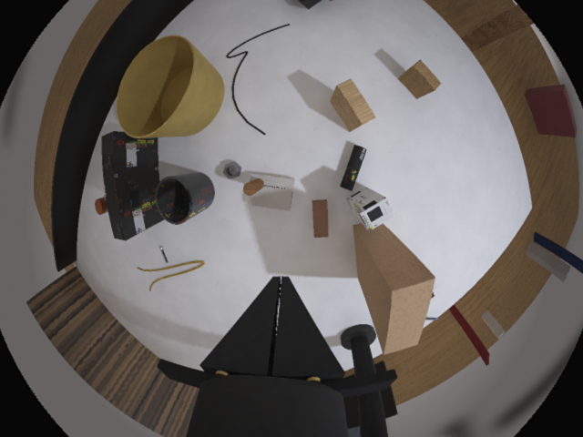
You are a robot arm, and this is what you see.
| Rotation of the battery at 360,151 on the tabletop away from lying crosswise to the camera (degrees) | 72 degrees |
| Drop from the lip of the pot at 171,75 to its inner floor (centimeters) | 10.8 cm |
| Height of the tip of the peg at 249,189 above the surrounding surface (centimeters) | 5.1 cm |
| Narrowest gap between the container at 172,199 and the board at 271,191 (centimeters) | 6.8 cm |
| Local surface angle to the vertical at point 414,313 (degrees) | 90 degrees |
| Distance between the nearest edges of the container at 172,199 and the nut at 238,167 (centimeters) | 3.2 cm |
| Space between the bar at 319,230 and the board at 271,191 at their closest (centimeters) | 3.3 cm |
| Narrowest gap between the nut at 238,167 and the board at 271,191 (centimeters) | 2.1 cm |
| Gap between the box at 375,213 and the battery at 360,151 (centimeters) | 0.9 cm |
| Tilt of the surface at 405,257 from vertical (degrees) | 0 degrees |
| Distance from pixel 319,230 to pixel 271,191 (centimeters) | 10.0 cm |
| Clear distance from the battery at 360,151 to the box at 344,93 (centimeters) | 2.2 cm |
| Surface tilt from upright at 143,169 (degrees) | 0 degrees |
